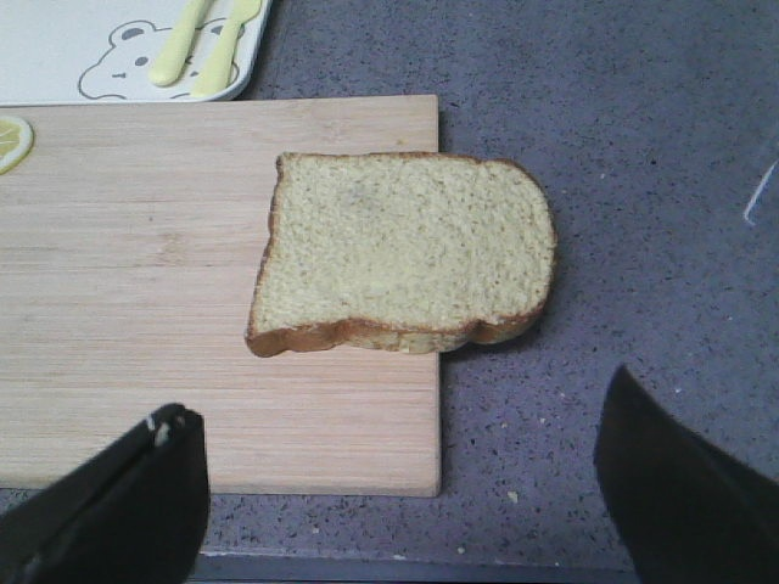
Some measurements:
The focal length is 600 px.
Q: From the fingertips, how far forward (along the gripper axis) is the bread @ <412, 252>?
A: 6.8 in.
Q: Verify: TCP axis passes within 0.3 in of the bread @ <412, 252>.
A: No.
